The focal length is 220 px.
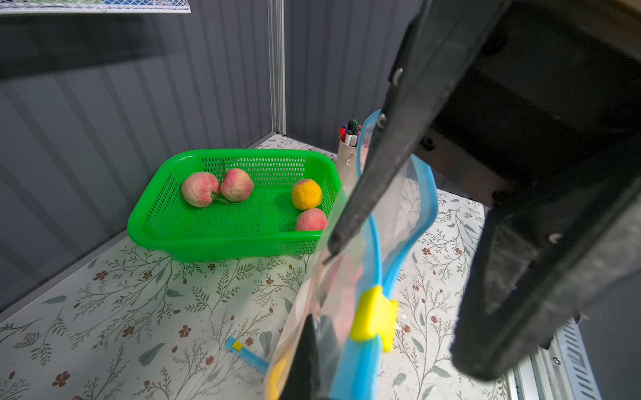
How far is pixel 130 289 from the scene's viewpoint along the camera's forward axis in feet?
1.241

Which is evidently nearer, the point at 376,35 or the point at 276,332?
the point at 276,332

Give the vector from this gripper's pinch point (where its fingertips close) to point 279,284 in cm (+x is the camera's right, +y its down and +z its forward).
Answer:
(-7.4, 9.6, 31.7)

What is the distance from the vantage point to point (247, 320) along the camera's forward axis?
36.3 cm

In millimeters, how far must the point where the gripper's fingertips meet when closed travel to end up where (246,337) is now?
313

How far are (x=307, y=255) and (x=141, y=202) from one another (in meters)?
0.310

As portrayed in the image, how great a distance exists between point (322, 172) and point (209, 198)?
264mm

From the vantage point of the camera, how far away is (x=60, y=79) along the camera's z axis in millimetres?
326

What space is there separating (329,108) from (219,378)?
27.88 inches

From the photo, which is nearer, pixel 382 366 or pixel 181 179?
pixel 382 366

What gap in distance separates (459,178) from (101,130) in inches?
21.11

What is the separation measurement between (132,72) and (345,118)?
54.9 centimetres

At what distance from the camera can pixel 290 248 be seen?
1.418 ft

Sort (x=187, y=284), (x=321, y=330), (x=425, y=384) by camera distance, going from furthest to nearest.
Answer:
(x=187, y=284)
(x=425, y=384)
(x=321, y=330)

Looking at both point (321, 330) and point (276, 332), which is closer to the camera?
point (321, 330)

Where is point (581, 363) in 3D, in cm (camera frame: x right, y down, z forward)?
(42.1, 24.8, 36.1)

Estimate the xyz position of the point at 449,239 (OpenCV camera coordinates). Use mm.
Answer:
(307, 88, 533)

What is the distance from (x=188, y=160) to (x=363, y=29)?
1.788 feet

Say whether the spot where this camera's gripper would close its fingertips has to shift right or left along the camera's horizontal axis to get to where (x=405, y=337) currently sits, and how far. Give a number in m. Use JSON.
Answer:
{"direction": "right", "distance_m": 0.139}

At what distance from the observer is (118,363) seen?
0.307 metres

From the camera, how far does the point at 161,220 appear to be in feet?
1.364

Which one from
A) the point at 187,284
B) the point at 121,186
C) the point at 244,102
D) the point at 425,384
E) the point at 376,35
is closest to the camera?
the point at 425,384

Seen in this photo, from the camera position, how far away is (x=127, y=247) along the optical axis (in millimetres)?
433

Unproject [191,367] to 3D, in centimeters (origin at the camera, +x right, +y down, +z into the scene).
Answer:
(-17.9, 21.9, 31.2)

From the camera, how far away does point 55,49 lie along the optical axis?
314 millimetres

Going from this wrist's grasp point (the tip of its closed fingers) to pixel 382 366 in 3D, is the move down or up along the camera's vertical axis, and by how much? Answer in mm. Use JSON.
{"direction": "down", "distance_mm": 183}

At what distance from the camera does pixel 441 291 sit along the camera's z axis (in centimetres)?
43.4
